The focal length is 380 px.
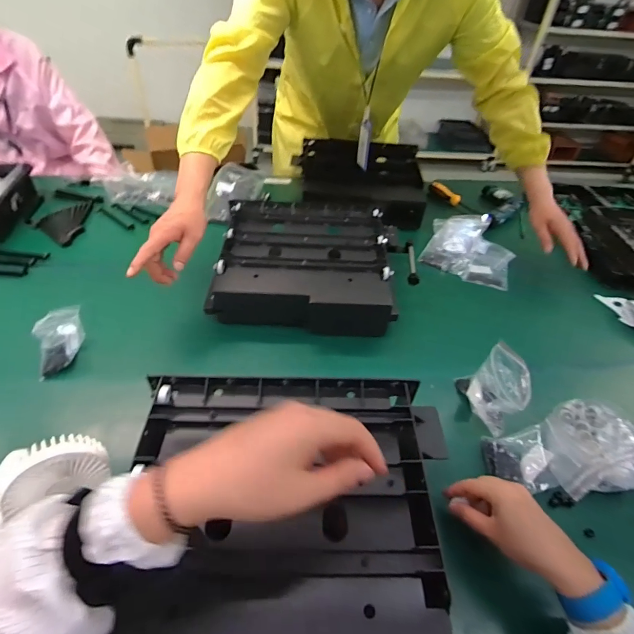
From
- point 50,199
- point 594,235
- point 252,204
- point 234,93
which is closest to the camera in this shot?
point 234,93

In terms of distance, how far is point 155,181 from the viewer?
1.185m

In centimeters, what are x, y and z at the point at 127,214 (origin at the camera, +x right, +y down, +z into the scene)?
(-52.7, -28.5, 106.0)

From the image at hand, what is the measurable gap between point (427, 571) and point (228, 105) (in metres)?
0.770

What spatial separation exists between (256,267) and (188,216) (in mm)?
151

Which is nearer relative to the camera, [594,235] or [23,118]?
[594,235]

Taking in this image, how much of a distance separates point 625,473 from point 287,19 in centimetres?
97.6

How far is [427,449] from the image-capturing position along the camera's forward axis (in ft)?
1.614

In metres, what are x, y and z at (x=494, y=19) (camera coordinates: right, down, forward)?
(0.373, -0.625, 0.799)

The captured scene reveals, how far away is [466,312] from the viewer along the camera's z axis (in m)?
0.911

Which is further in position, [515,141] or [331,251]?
[515,141]

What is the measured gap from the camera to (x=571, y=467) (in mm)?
472

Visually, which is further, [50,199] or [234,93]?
[50,199]

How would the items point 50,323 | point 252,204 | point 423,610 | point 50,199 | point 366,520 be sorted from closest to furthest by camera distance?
point 423,610, point 366,520, point 50,323, point 252,204, point 50,199

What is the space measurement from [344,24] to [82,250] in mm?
782

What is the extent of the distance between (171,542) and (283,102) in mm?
1297

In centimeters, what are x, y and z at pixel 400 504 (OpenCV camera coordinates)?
(8.8, 19.8, 40.0)

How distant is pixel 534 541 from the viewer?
1.249 feet

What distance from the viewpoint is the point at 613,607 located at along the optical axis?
13.45 inches

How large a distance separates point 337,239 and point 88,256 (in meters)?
0.588

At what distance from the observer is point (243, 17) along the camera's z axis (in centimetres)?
72.6

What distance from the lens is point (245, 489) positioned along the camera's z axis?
249 millimetres

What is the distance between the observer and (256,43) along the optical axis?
28.42 inches
